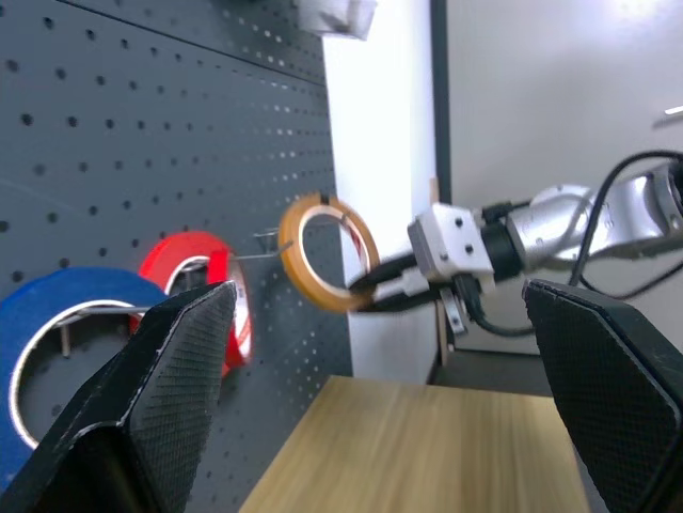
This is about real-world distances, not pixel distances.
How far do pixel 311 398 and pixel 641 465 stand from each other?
0.49 metres

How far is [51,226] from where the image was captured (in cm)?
21.6

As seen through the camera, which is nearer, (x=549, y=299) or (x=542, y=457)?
(x=549, y=299)

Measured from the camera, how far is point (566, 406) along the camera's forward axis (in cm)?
8.6

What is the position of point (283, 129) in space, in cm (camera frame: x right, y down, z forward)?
(-6.3, -14.0, 45.5)

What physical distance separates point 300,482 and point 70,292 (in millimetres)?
289

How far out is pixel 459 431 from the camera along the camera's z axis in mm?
449

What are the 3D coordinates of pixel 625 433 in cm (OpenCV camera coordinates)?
(4.6, 2.8, 6.7)

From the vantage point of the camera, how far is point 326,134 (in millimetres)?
571

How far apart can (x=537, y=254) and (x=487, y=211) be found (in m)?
0.05

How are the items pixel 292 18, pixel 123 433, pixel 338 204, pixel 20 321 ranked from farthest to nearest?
1. pixel 292 18
2. pixel 338 204
3. pixel 20 321
4. pixel 123 433

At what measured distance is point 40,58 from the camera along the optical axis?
0.21 metres

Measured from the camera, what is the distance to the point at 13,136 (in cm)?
19.8

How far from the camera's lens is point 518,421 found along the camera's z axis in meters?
0.46

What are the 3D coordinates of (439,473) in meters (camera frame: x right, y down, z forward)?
(0.091, 0.201, 0.391)

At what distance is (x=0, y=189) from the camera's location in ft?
0.64

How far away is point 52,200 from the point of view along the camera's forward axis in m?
0.22

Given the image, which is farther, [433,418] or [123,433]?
[433,418]

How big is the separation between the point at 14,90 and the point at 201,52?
157 millimetres

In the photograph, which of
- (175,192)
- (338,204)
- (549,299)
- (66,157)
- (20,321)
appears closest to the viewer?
(549,299)

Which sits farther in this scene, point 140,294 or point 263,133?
point 263,133

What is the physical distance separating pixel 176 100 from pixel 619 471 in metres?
0.32

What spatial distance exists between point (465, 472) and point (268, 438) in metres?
0.20
